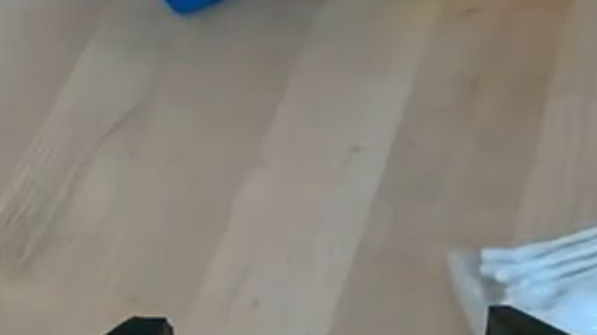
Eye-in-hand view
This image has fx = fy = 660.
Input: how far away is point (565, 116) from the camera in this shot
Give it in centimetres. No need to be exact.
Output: 24 centimetres
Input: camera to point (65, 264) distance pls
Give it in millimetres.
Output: 238 millimetres
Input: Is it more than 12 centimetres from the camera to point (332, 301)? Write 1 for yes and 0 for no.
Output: 1
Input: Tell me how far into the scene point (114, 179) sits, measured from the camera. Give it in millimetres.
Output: 254 millimetres
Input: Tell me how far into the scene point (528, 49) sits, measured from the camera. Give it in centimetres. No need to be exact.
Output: 26 centimetres
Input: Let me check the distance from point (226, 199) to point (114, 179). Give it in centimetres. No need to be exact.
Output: 5 centimetres
